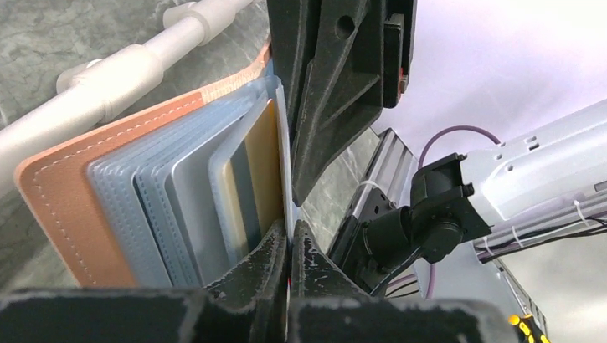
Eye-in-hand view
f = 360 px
Question: Estimate, in the real 3D scene, the distance from the yellowish-tan credit card @ [264, 161] to pixel [315, 104].
Answer: 3.6 cm

Question: what depth is the yellowish-tan credit card @ [264, 161] at
Answer: 14.6 cm

Question: Is pixel [185, 212] more remote from the camera than pixel [165, 310]? True or false?
Answer: true

Question: In this photo, does pixel [45, 28] lie less than 70 cm from the point the shot was taken from? True or false?
Answer: true

Question: What distance is pixel [362, 264] from the camera at?
Answer: 40.6 cm

Question: What distance is pixel [315, 104] from the camera at?
Answer: 16.1 cm

